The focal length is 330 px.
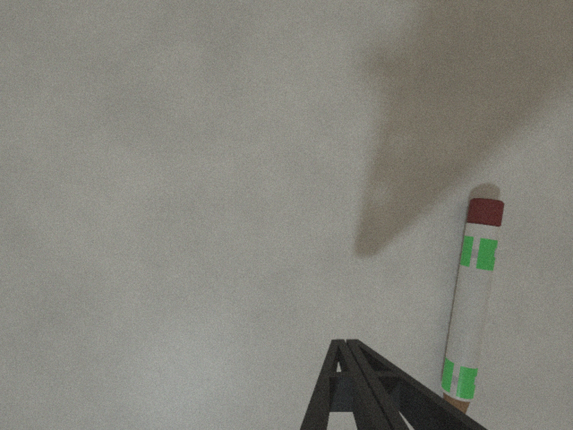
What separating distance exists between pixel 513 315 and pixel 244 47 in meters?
0.190

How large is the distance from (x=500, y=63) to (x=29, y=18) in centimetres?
23.5

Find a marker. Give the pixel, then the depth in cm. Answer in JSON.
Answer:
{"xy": [472, 301], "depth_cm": 15.0}

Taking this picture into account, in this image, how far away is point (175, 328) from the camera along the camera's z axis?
162 mm

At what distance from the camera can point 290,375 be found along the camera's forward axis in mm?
163

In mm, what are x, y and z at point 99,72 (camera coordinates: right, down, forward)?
(-92, -71, 161)

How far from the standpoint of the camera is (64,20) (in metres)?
0.161

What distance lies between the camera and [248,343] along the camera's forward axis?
0.534 feet

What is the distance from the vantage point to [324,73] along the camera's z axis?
0.532ft

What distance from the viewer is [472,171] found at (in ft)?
0.536

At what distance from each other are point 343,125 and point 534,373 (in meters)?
0.158

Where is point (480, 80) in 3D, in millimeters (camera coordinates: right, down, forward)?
(97, -67, 163)

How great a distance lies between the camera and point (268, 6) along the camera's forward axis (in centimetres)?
16.2

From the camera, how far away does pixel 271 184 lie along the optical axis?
0.162m

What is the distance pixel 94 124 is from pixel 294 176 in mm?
102
